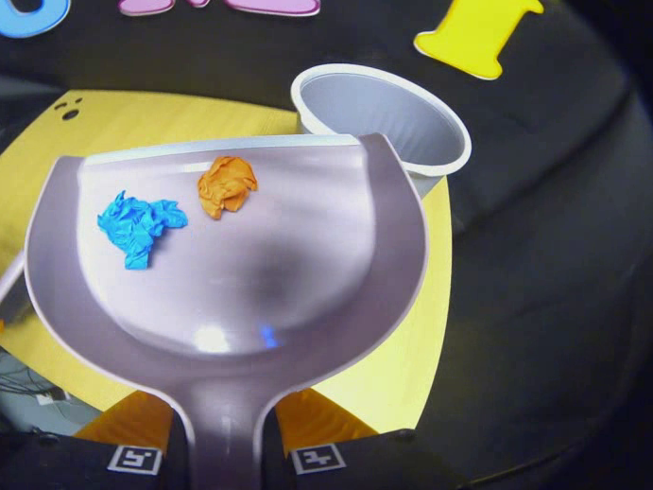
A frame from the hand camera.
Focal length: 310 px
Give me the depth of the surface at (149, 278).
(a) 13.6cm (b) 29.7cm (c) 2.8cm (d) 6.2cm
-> (a) 13.6cm
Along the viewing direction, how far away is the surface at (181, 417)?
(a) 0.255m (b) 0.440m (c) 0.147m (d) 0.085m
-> (d) 0.085m
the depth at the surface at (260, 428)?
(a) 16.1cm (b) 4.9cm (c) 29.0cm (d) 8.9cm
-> (d) 8.9cm
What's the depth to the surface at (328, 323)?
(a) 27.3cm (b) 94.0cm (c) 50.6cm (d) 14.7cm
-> (d) 14.7cm
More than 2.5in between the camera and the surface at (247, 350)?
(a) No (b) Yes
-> (b) Yes
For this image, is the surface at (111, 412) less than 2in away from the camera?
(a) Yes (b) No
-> (b) No
